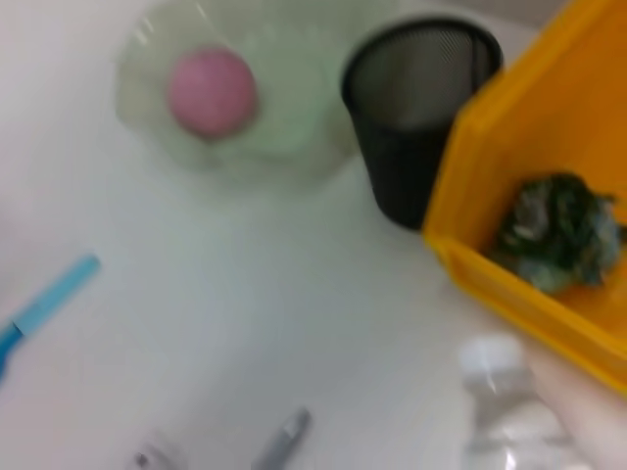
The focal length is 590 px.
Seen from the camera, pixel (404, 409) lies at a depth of 324 millimetres.
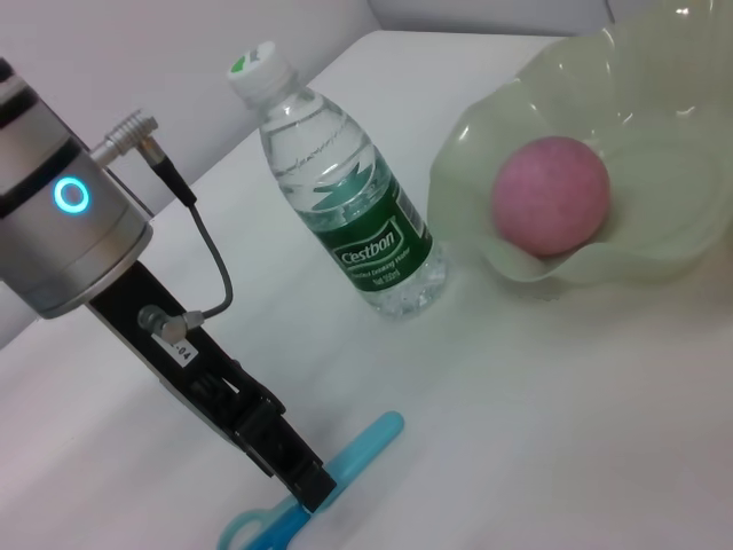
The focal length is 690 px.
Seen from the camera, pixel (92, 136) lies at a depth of 747 millimetres.
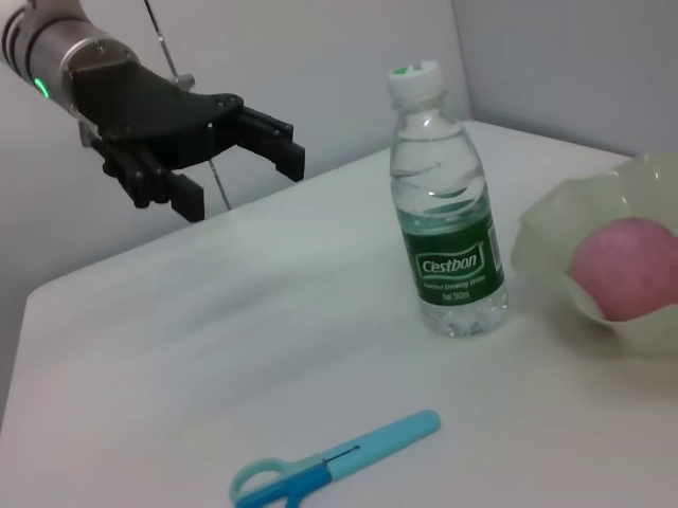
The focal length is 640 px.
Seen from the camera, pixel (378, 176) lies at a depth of 768 millimetres.
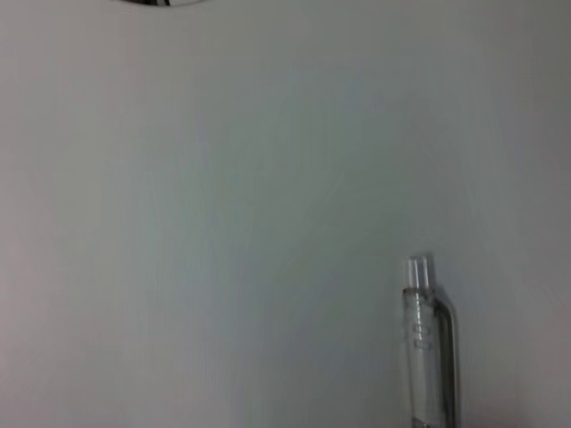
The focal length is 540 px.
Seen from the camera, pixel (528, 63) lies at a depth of 195 millimetres.
